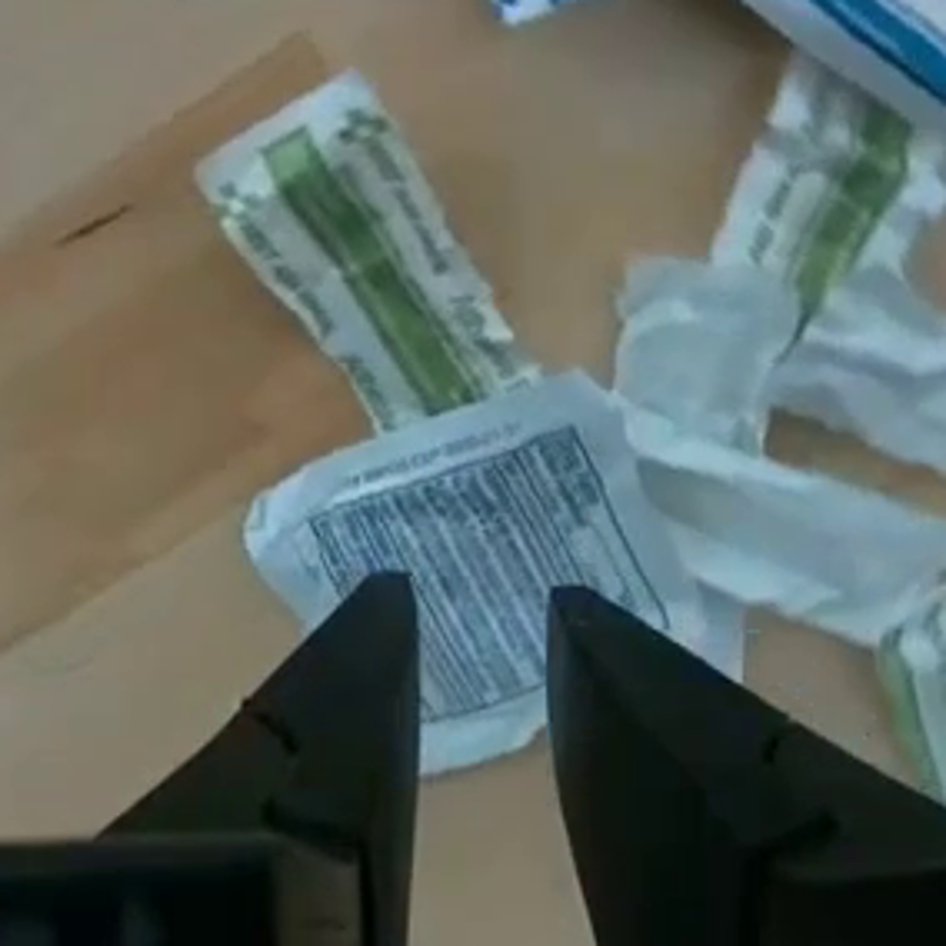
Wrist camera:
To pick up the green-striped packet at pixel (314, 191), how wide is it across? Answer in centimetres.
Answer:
2.1 centimetres.
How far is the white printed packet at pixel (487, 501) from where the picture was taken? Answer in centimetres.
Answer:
13.7 centimetres.
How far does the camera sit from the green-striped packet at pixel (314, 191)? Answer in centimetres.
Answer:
12.5 centimetres.
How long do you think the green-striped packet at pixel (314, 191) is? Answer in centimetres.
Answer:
4.1 centimetres.
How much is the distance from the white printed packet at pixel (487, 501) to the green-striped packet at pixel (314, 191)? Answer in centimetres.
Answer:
4.4 centimetres.
